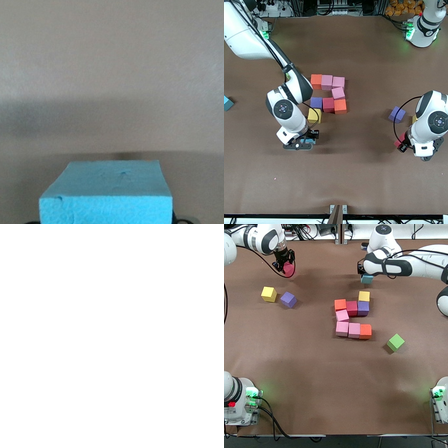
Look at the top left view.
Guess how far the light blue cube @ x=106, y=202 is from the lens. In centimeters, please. 10.9 cm.
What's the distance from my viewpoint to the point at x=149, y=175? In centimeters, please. 13.8 cm.
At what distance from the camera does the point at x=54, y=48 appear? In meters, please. 0.213 m.
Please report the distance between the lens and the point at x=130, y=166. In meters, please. 0.154 m.
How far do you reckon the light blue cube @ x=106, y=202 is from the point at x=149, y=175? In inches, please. 1.4 in.
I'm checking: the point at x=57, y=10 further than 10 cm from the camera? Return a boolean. True
